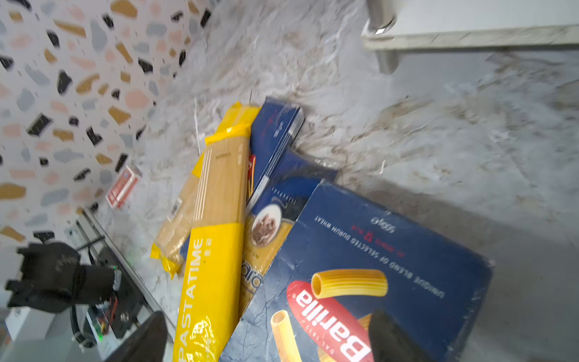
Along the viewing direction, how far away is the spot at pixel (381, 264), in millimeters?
191 millimeters

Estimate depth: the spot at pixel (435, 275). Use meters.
0.173 meters

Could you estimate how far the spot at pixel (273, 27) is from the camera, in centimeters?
52.2 centimeters

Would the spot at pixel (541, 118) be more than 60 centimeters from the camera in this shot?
no

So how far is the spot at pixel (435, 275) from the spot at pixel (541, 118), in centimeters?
19.2 centimeters

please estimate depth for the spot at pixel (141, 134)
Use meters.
0.682 meters

